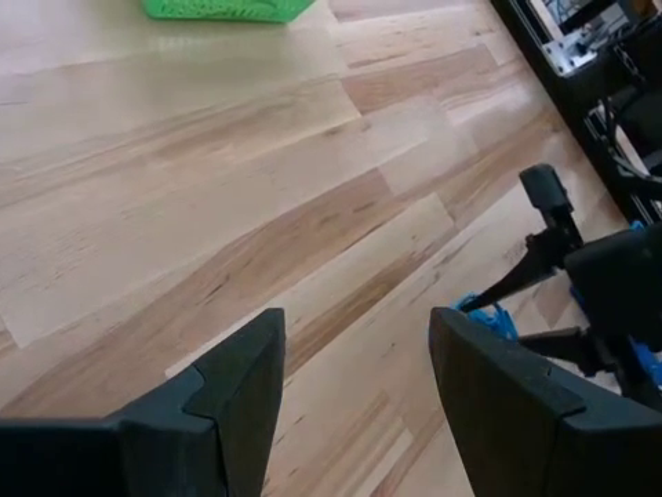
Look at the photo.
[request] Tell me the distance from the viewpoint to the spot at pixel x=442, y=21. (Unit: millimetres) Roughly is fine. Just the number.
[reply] 532
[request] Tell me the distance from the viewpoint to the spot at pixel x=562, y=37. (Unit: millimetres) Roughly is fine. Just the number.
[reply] 680
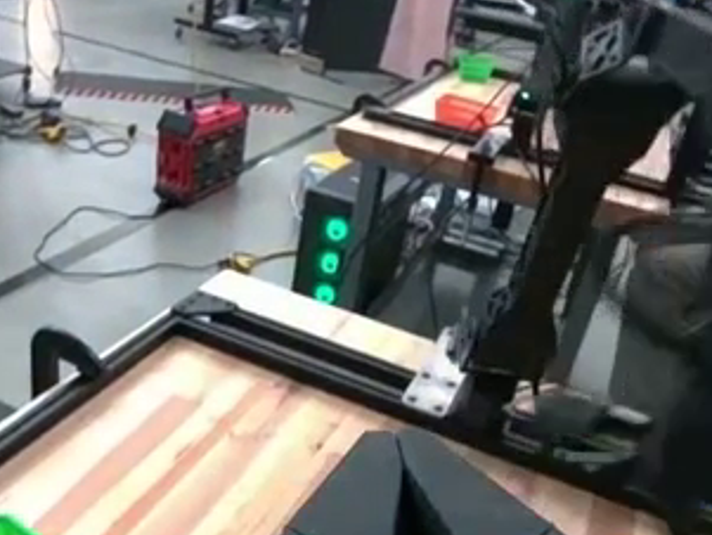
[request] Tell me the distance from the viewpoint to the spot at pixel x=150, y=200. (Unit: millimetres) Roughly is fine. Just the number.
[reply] 3521
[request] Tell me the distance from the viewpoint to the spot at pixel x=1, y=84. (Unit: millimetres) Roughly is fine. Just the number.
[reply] 4489
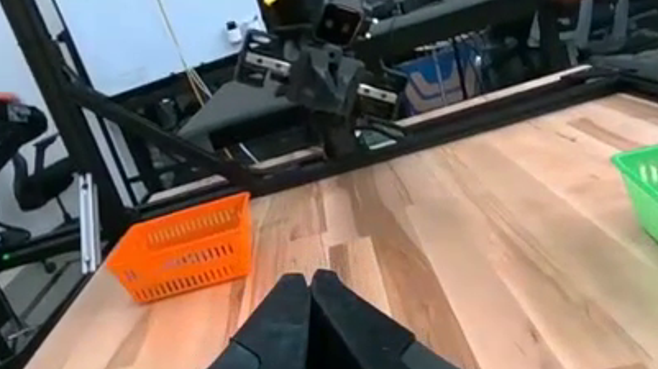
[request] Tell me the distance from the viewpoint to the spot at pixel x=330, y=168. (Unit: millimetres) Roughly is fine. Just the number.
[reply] 764
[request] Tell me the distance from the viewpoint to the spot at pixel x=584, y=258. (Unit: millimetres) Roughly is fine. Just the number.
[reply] 427
